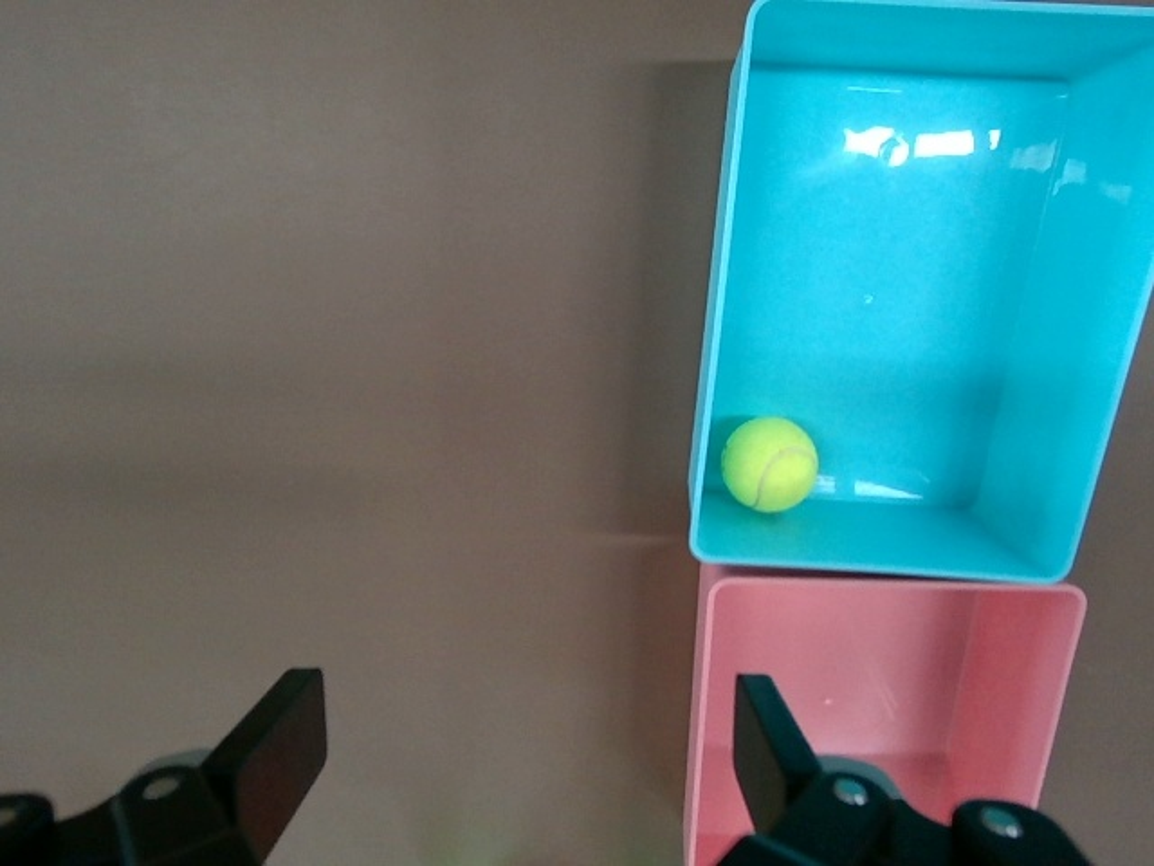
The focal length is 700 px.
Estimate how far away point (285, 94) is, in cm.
46.3
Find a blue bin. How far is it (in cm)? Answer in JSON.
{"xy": [934, 235], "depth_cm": 47.5}
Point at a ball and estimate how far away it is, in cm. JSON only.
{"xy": [770, 455], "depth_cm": 46.1}
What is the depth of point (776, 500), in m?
0.47
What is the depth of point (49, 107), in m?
0.47
